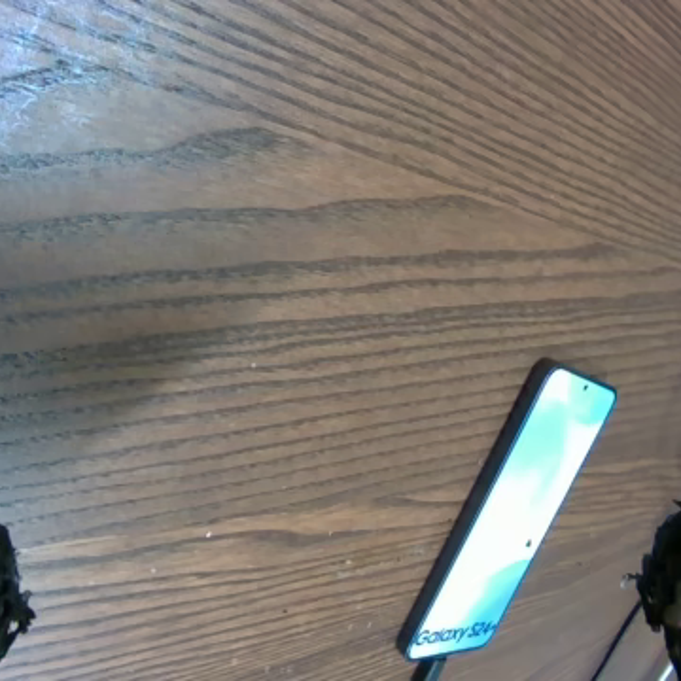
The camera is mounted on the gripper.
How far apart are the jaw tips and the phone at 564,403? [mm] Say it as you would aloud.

two hundred nineteen millimetres

